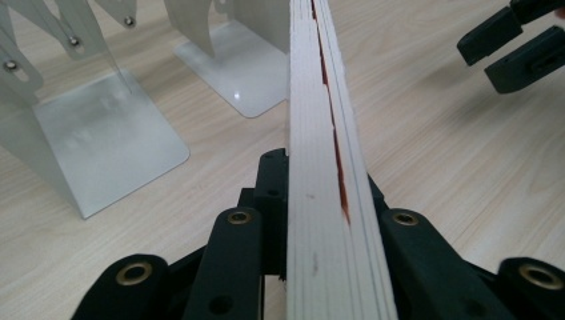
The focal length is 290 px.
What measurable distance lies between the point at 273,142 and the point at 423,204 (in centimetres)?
11.6

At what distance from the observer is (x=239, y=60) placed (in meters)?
0.29

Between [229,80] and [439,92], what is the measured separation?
19.4 cm

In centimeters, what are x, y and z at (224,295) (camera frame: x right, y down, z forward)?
(-1.0, 2.4, 5.1)

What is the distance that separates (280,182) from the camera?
8.9cm

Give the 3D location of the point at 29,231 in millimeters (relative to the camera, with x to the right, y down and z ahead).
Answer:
(-163, 47, 185)

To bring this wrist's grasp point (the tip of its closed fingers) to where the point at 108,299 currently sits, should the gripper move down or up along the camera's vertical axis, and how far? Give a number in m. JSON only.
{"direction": "down", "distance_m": 0.019}

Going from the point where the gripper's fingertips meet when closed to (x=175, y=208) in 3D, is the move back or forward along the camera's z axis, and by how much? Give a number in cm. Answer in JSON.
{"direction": "forward", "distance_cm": 8.2}

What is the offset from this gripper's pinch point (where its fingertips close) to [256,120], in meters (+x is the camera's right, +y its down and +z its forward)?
(-0.031, -0.039, 0.130)

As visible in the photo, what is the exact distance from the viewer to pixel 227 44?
305 mm

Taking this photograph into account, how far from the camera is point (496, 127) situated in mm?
238

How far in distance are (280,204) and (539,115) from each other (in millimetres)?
283

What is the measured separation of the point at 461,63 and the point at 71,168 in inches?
14.29

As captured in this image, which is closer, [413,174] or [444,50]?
[413,174]

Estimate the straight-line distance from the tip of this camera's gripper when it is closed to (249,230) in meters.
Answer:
0.05

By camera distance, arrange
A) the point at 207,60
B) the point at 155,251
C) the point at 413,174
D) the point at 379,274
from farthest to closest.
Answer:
1. the point at 207,60
2. the point at 413,174
3. the point at 155,251
4. the point at 379,274

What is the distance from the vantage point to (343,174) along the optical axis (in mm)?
79

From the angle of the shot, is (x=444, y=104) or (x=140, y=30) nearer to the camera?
(x=444, y=104)

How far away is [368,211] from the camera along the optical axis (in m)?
0.07

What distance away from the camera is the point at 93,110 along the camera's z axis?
0.814 ft

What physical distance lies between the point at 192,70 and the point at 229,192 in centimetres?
14.5

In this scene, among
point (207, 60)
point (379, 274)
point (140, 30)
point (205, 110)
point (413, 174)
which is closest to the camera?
point (379, 274)

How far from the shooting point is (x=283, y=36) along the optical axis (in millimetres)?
281

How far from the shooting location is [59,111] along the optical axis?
24.7 cm

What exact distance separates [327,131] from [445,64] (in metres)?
0.26

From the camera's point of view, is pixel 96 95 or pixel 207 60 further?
pixel 207 60

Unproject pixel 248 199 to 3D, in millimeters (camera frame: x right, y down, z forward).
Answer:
(-10, 12, 89)
